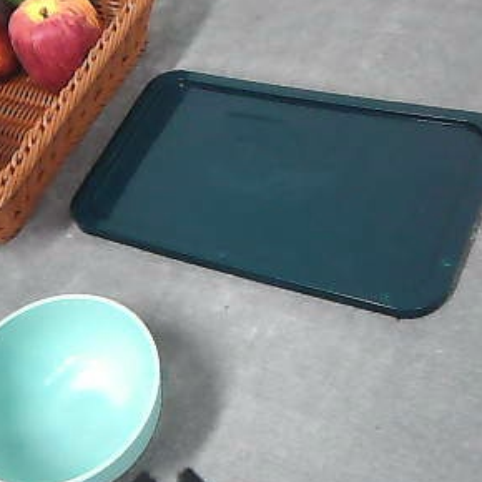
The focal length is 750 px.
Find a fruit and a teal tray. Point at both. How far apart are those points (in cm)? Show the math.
Fruit: pixel (55, 27), depth ~ 55.4 cm
Teal tray: pixel (339, 198), depth ~ 49.3 cm
Gap across the image ~ 23.8 cm
Depth gap = 55.4 - 49.3 = 6.1 cm
Distance = sqrt(gap across the image**2 + depth gap**2) = sqrt(23.8**2 + 6.1**2) = 24.6 cm
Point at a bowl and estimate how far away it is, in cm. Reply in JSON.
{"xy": [55, 398], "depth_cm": 46.4}
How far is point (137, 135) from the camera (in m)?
0.573
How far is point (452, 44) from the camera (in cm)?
55.0
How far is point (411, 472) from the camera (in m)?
0.390
